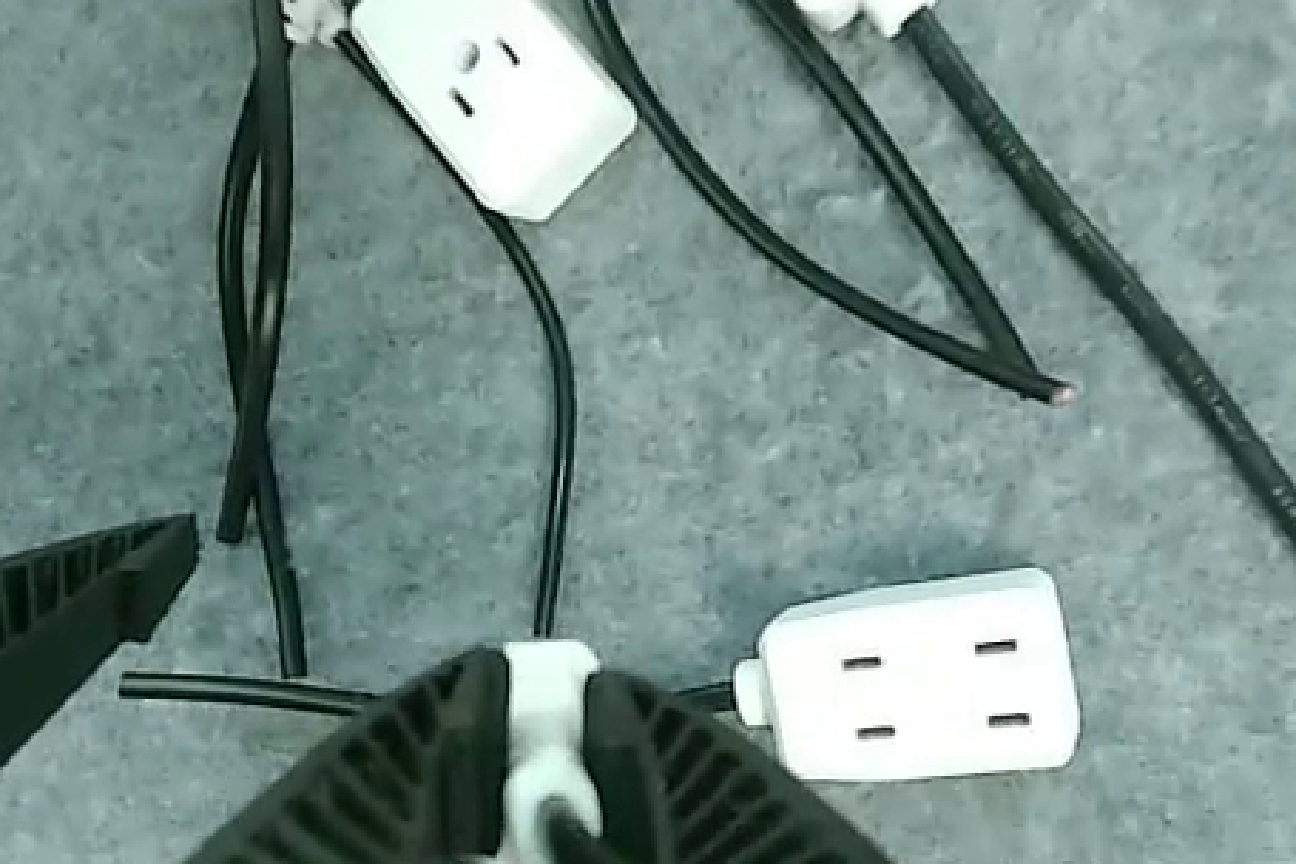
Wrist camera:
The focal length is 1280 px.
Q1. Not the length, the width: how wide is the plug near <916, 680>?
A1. Somewhere near 3.0 cm.

